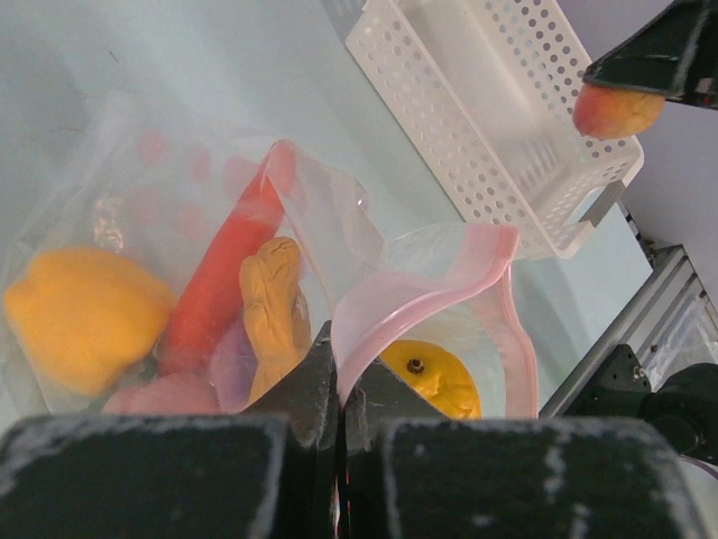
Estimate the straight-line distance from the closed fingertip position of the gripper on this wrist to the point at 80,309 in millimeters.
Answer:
202

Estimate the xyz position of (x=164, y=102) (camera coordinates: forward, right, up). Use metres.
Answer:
(0.364, -0.148, 0.127)

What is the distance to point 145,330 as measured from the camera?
28.4cm

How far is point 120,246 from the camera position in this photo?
0.331 metres

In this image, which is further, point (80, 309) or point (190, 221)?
point (190, 221)

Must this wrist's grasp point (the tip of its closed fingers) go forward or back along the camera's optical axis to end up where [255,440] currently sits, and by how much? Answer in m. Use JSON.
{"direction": "back", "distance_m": 0.116}

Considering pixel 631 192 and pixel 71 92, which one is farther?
pixel 631 192

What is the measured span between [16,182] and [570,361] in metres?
0.534

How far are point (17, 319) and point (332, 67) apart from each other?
1.074 ft

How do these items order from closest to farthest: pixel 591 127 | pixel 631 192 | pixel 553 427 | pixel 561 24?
pixel 553 427
pixel 591 127
pixel 561 24
pixel 631 192

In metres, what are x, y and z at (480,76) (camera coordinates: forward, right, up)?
(0.545, 0.137, 0.217)

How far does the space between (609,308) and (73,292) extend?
0.563 m

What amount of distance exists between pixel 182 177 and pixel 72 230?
84 mm

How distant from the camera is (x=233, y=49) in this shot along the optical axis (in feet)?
1.316

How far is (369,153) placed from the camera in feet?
1.481

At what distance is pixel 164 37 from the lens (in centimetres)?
37.3

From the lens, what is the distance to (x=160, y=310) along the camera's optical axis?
0.960 ft

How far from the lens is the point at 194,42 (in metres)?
0.385

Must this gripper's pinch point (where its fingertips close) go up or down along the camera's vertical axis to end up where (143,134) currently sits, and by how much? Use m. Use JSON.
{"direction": "up", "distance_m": 0.119}

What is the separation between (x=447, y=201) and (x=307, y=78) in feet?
0.586

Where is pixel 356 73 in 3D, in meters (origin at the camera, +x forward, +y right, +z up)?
(0.461, -0.003, 0.187)

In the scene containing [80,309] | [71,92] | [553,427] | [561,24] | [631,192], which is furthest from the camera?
[631,192]

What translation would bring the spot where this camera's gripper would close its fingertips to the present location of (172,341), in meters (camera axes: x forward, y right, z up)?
(0.139, -0.108, -0.024)

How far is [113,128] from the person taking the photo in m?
0.343

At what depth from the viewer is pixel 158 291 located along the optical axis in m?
0.300

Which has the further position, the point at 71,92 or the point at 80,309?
the point at 71,92

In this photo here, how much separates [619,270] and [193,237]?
51.9cm
